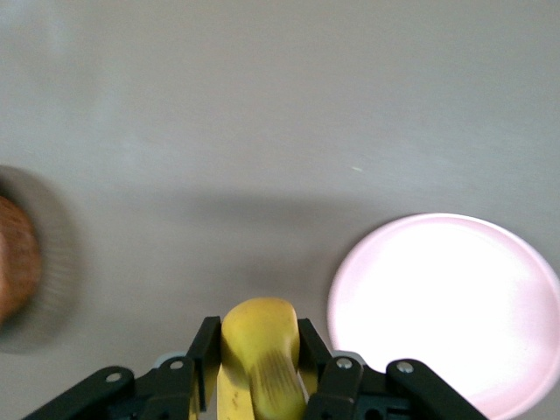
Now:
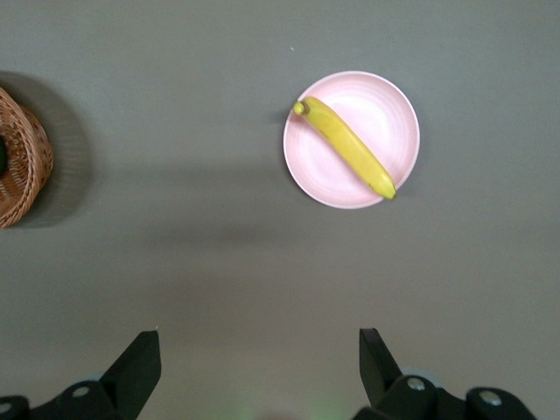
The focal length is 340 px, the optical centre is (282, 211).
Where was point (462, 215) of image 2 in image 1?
out of view
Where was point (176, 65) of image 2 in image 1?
[196, 176]
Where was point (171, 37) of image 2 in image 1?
[194, 141]
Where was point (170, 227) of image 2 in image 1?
hidden
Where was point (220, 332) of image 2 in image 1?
out of view
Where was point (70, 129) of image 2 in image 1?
[62, 239]
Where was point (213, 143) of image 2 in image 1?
[233, 283]
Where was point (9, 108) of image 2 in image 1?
out of view
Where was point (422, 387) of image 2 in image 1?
on the gripper
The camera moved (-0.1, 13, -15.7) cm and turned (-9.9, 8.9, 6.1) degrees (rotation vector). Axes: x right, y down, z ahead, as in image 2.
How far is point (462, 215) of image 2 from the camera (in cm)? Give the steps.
Match in image 1: out of view, so can't triangulate
Depth by eye ≈ 53.3 cm
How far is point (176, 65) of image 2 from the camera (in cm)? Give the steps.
Match in image 1: (196, 176)
Lens distortion: small
Without the rotation = (196, 176) rotated by (9.9, -8.9, -6.1) degrees = (126, 125)
Disparity in y = 125 − 65 = 60 px
Pixels from centre = 125 − 211 = -86 px
Depth = (focal length × move down − pixels from centre × move ahead) / disparity = (340 × 13 − (-86) × (-15.7)) / 60 = (4420 − 1350.2) / 60 = 3069.8 / 60 = 51.2 cm
